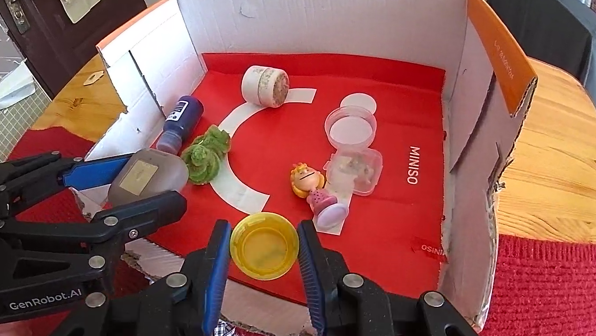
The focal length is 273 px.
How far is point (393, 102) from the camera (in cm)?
21.5
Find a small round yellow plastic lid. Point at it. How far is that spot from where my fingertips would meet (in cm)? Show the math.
Where the fingertips would meet: at (264, 233), depth ≈ 12.9 cm
Small round yellow plastic lid: at (265, 252), depth ≈ 11.6 cm
Ahead = object depth − fingertip depth = 11.6 − 12.9 = -1.3 cm
Right of the fingertips ≈ 0.0 cm
Down from the fingertips ≈ 0.5 cm
Total distance = √(ahead² + right² + down²) = √((-1.3)² + 0.0² + 0.5²) = 1.4 cm
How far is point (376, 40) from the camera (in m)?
0.204
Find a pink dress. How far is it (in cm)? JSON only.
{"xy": [315, 189], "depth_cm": 17.2}
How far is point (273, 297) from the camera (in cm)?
13.8
